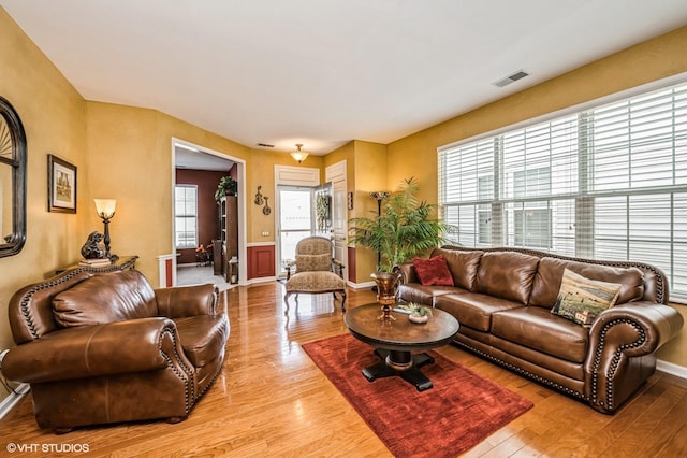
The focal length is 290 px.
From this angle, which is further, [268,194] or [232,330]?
[268,194]

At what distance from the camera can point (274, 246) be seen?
20.3 ft

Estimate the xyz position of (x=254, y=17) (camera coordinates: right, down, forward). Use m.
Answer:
(-0.66, -1.58, 2.14)

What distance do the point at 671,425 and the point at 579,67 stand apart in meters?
3.09

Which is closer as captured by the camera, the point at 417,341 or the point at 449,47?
the point at 417,341

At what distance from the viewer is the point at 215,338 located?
87.0 inches

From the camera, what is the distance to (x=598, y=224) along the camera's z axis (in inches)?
112

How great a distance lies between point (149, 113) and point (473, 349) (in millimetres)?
4786

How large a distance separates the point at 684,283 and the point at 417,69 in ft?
9.74

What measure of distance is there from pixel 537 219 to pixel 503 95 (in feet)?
5.19

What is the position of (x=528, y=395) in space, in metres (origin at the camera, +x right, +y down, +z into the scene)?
(1.38, 1.23, 2.13)

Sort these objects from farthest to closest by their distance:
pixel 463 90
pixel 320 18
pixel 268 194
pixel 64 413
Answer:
pixel 268 194 > pixel 463 90 > pixel 320 18 > pixel 64 413

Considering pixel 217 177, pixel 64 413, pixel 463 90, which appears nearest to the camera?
pixel 64 413

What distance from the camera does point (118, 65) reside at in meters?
2.75

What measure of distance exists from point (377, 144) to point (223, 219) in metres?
4.06

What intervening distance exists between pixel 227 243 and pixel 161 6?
15.2ft

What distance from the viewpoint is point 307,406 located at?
6.64 ft

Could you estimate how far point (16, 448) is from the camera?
167cm

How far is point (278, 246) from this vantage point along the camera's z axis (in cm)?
626

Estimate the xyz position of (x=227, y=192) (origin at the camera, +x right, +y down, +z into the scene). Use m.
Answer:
(-2.53, -0.78, 6.20)

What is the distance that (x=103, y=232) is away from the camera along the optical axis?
355 centimetres

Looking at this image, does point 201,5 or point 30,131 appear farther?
point 30,131

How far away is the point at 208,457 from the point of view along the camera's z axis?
1.60 metres
